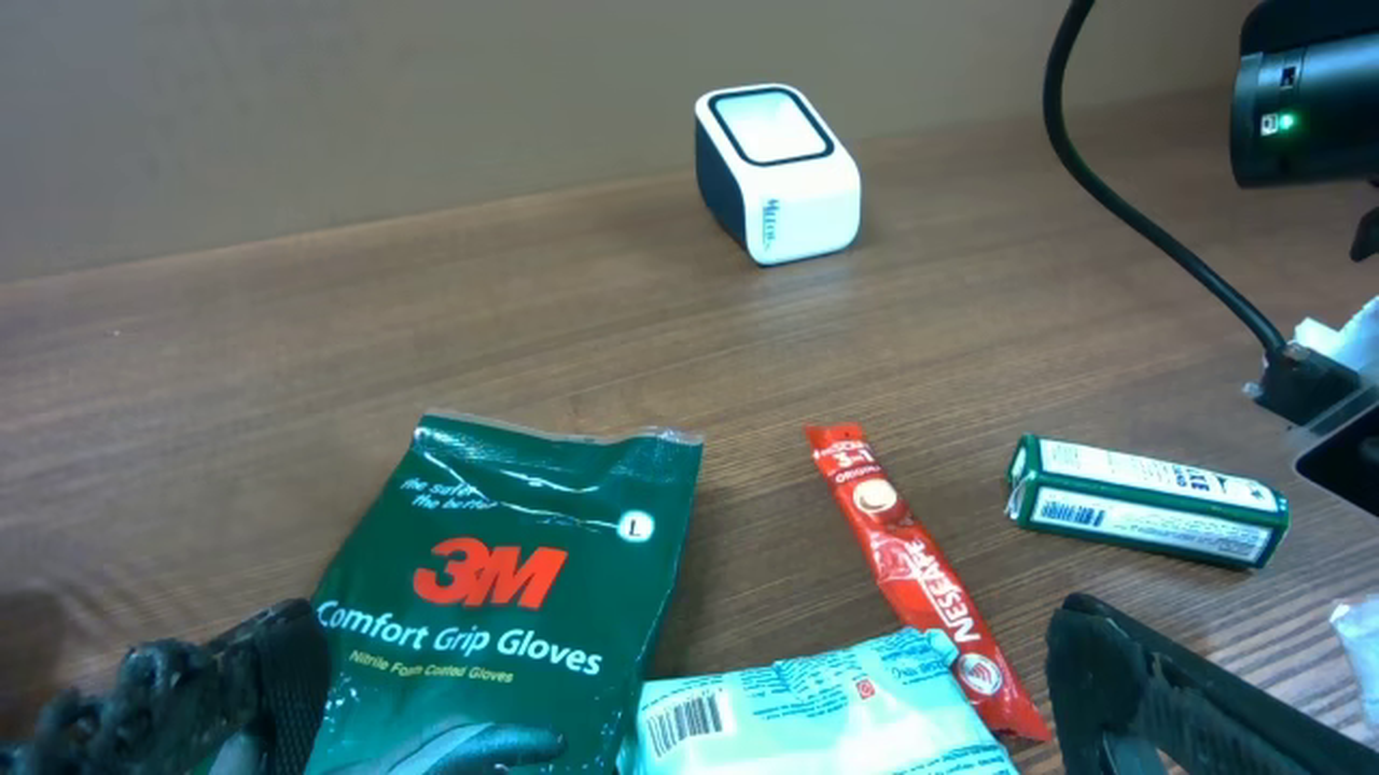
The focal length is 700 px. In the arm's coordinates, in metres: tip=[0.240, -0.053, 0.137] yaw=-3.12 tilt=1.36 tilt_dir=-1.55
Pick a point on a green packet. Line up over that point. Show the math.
Green packet: at (490, 601)
Going straight down, the gripper lands: below the image
Gap right in the image ≈ -0.076 m
Gap up in the image ≈ 0.098 m
Image right, in the arm's axes = (cos(yaw), sin(yaw)) = (cos(-3.12), sin(-3.12)) = (-1.000, -0.022)
Image up, in the arm's axes = (-sin(yaw), cos(yaw)) = (0.022, -1.000)
Move = gap right × image right + gap up × image up = -0.076 × (-1.000, -0.022) + 0.098 × (0.022, -1.000) = (0.078, -0.096) m
Target = tip + move = (0.240, -0.053) + (0.078, -0.096) = (0.318, -0.149) m
Length of the move = √(0.078² + (-0.096)²) = 0.124 m
Lined up before moving (within 0.02 m)? 0.124 ≥ 0.02, so no
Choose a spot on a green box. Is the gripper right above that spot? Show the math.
Green box: at (1132, 502)
Going straight down, the gripper lands: below the image
Gap right in the image ≈ 0.174 m
Gap up in the image ≈ 0.138 m
Image right, in the arm's axes = (cos(yaw), sin(yaw)) = (cos(-3.12), sin(-3.12)) = (-1.000, -0.022)
Image up, in the arm's axes = (-sin(yaw), cos(yaw)) = (0.022, -1.000)
Move = gap right × image right + gap up × image up = 0.174 × (-1.000, -0.022) + 0.138 × (0.022, -1.000) = (-0.171, -0.142) m
Target = tip + move = (0.240, -0.053) + (-0.171, -0.142) = (0.069, -0.195) m
Length of the move = √((-0.171)² + (-0.142)²) = 0.222 m
Lined up (within 0.02 m)? 0.222 ≥ 0.02, so no
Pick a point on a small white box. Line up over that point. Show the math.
Small white box: at (778, 175)
Going straight down, the gripper lands: below the image
Gap right in the image ≈ 0.055 m
Gap up in the image ≈ 0.396 m
Image right, in the arm's axes = (cos(yaw), sin(yaw)) = (cos(-3.12), sin(-3.12)) = (-1.000, -0.022)
Image up, in the arm's axes = (-sin(yaw), cos(yaw)) = (0.022, -1.000)
Move = gap right × image right + gap up × image up = 0.055 × (-1.000, -0.022) + 0.396 × (0.022, -1.000) = (-0.046, -0.397) m
Target = tip + move = (0.240, -0.053) + (-0.046, -0.397) = (0.194, -0.450) m
Length of the move = √((-0.046)² + (-0.397)²) = 0.400 m
Lined up before moving (within 0.02 m)? 0.400 ≥ 0.02, so no
